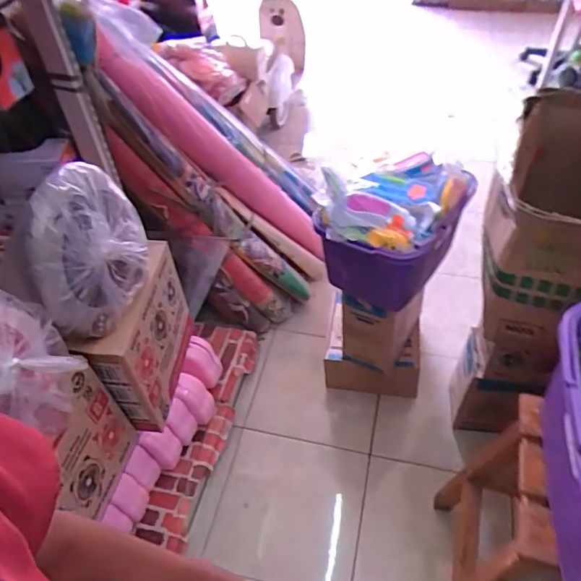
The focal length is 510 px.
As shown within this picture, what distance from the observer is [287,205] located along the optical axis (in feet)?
5.94

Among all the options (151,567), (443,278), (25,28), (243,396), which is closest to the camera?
(151,567)

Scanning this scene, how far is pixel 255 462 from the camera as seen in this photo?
1486 mm

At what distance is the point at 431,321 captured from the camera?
5.459ft

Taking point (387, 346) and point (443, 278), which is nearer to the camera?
point (387, 346)

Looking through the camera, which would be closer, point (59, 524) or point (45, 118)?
point (59, 524)

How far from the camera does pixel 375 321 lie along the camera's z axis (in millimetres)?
1334

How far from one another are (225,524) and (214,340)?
1.829 ft

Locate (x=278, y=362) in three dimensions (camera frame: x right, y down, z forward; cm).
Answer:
(-4.1, 25.0, 175.8)

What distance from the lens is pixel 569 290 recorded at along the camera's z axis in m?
0.88

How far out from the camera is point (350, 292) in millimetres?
1277

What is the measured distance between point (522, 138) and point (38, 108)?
3.530ft

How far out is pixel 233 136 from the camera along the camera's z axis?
63.37 inches

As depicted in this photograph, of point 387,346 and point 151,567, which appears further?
point 387,346

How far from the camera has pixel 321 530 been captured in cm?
137.4

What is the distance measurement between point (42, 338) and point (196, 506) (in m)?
0.83

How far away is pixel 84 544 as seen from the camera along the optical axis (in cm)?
45.9

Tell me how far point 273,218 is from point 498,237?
3.170 ft

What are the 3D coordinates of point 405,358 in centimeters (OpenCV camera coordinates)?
(34.4, 20.1, 150.7)

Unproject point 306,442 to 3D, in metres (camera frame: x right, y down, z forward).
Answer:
(0.047, 0.458, 1.522)

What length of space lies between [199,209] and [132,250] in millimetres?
644

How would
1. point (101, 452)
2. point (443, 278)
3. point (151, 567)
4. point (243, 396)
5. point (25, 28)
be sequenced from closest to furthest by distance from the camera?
point (151, 567) → point (101, 452) → point (25, 28) → point (243, 396) → point (443, 278)

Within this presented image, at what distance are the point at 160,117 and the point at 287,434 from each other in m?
0.98
